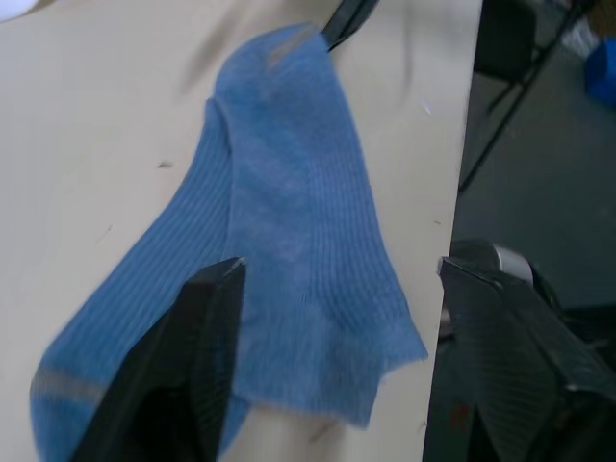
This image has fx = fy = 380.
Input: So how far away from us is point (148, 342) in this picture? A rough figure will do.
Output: 6 cm
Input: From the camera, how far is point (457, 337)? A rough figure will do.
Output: 9 cm
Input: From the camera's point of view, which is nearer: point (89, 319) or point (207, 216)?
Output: Point (89, 319)
